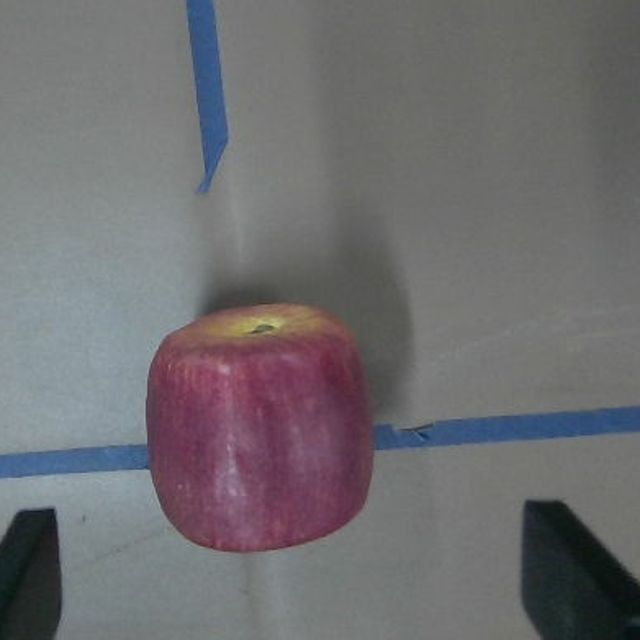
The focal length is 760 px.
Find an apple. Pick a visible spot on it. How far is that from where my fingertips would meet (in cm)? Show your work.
Where the fingertips would meet: pixel (285, 521), depth ≈ 16.0 cm
Apple: pixel (261, 436), depth ≈ 22.8 cm
Forward = object depth − fingertip depth = 22.8 − 16.0 = 6.8 cm
Right of the fingertips ≈ -0.2 cm
Down from the fingertips ≈ -0.1 cm
Total distance = √(forward² + right² + down²) = √(6.8² + (-0.2)² + (-0.1)²) = 6.8 cm
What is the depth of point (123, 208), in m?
0.284
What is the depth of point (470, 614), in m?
0.291
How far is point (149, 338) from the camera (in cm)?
28.9
